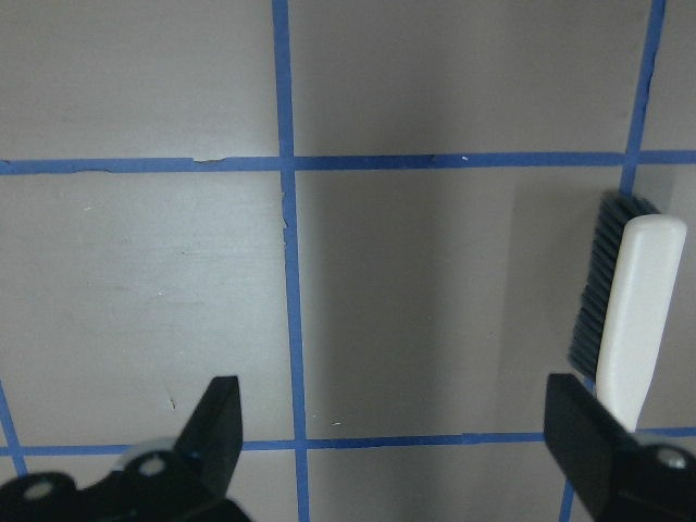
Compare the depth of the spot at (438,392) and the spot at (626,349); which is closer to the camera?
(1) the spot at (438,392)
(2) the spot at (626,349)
2
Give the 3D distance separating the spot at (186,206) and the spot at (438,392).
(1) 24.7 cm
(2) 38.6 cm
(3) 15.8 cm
1
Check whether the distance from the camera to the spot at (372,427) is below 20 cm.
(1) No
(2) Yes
1
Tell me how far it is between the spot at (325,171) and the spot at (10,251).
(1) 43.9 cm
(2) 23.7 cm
2
